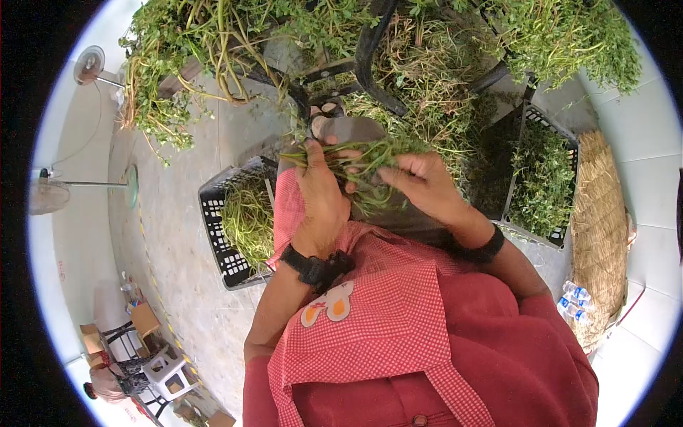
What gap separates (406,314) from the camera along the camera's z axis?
18.9cm

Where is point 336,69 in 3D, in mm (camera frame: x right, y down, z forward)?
(-67, -394, 482)

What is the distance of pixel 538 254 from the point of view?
2.856 ft

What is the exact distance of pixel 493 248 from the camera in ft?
0.823

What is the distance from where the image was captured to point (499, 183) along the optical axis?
2.318 ft

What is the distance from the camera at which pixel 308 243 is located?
251 mm

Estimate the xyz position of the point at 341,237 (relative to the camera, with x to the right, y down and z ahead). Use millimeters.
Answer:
(-32, 31, 345)

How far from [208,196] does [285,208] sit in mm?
638

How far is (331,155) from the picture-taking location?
28.5 centimetres

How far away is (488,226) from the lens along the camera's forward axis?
0.245 meters

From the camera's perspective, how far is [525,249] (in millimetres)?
892

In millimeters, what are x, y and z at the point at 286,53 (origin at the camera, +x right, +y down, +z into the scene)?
(-454, -986, 982)

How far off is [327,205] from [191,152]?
4.548 feet

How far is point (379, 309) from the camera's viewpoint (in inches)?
7.79
